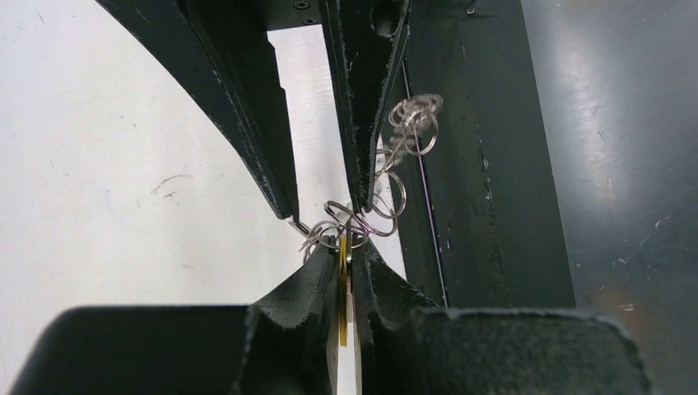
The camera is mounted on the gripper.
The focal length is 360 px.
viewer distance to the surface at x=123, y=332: 0.033 metres
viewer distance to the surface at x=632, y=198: 0.358 metres
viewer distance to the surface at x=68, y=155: 0.382 metres
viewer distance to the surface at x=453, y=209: 0.366 metres
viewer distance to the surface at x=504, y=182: 0.363 metres
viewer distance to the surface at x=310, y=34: 0.376 metres
